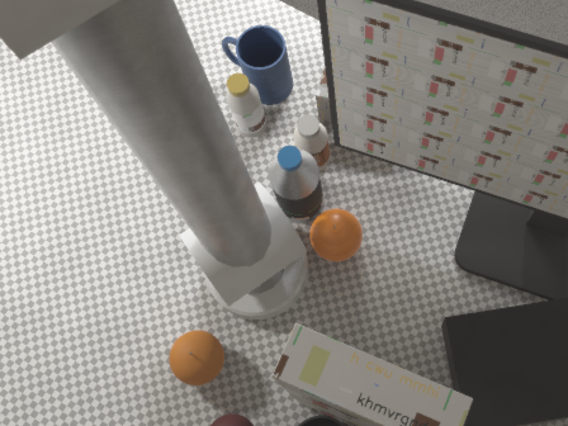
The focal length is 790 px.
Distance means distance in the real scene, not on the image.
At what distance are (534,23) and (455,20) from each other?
1494 millimetres

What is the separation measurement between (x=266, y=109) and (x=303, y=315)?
1.046 feet

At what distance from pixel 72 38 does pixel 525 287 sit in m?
0.768

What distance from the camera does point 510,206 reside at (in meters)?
1.100

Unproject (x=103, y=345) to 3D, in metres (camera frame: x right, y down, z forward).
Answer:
(-0.247, 0.182, 1.111)

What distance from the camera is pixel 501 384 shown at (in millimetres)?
971

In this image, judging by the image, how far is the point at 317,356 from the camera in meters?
0.780

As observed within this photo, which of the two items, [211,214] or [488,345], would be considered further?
[488,345]

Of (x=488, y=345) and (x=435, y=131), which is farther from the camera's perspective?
(x=488, y=345)

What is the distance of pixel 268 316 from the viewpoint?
3.547 ft

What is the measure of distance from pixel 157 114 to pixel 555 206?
1.906 ft

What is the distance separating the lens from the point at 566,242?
1.074m

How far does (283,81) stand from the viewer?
115.1 cm

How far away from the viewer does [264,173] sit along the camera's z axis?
1.166m

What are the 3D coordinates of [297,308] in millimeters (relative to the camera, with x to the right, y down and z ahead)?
(19, 133, 1098)

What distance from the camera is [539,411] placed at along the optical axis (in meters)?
0.956
